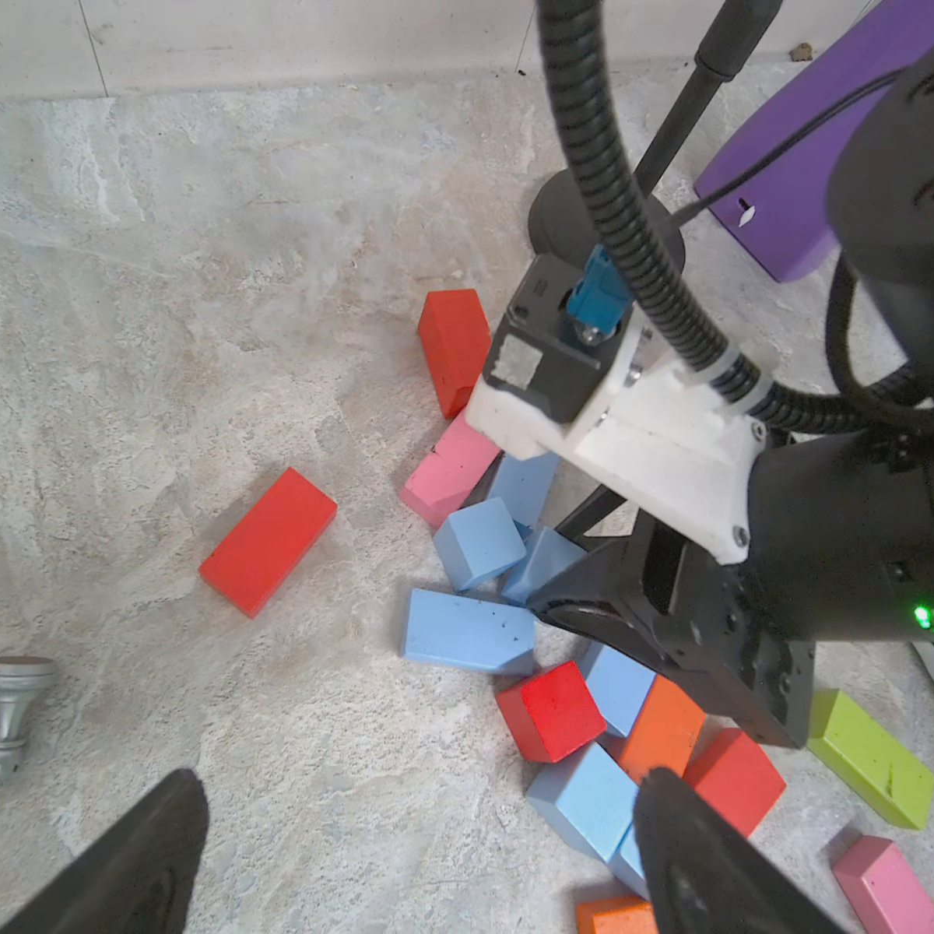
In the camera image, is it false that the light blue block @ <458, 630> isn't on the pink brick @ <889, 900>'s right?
no
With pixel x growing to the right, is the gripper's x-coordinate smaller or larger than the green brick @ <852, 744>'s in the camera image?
smaller
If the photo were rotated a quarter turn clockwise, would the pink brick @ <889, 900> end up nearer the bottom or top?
bottom
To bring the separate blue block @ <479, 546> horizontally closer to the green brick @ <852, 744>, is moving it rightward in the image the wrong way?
no
